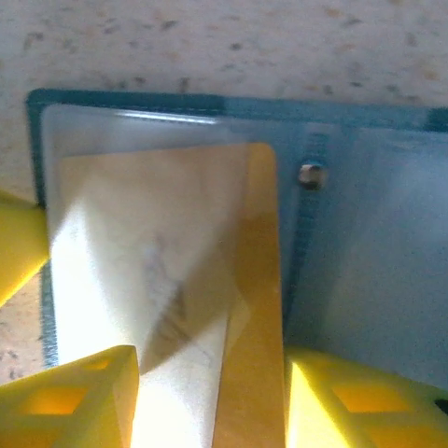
Q1. How far do I need to slide sideways to line up with the card holder located at (x=405, y=281)?
(A) left by 0.046 m (B) right by 0.046 m
A1. B

Q2. From the end effector's own viewpoint, up or down to point at the card holder located at (x=405, y=281)?
(A) up (B) down
A2. A

Q3. How far forward must the end effector still travel before its fingertips draw even with the yellow-orange credit card located at (x=260, y=262)?
A3. 0.007 m.

Q4. the depth at the card holder located at (x=405, y=281)?
(A) 0.084 m (B) 0.039 m
A4. A

Q5. which way in the cam pic up or down so the jaws face the yellow-orange credit card located at (x=260, y=262)
(A) up (B) down
A5. A

Q6. In order to align with the yellow-orange credit card located at (x=260, y=262), should the arm translate left or right?
(A) right (B) left
A6. A

